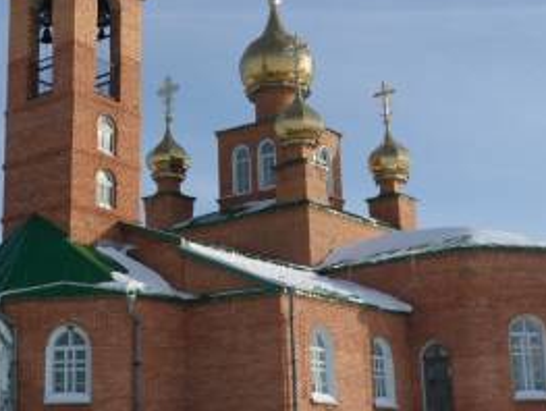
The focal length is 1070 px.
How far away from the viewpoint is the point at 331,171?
30124 millimetres

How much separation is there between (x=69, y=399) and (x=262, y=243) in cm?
789

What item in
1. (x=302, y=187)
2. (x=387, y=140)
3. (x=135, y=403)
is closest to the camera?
(x=135, y=403)

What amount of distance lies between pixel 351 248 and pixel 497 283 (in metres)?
3.90

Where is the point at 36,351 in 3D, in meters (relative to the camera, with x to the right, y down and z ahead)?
(-4.38, 2.72, 19.75)

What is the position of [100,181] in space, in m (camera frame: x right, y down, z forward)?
(-3.72, -0.51, 23.01)

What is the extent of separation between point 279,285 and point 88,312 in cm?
360

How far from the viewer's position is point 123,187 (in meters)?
23.5

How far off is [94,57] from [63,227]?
12.9 ft

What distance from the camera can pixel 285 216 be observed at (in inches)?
1012

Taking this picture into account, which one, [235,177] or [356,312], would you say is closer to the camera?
[356,312]

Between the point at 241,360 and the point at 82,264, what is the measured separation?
356cm

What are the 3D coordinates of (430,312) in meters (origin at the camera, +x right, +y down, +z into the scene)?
(3.33, 2.27, 23.58)

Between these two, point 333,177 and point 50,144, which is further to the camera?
point 333,177

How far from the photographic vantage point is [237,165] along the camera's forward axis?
96.4ft

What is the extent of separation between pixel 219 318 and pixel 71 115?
542 centimetres

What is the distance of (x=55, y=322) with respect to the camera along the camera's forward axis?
19877 mm

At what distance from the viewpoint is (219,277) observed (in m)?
21.2

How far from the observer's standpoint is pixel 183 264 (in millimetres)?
21792

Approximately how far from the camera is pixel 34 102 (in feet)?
76.5

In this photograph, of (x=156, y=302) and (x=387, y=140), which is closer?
(x=156, y=302)

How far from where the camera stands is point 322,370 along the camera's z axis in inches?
837

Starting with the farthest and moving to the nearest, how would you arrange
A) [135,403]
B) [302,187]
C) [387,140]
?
[387,140], [302,187], [135,403]
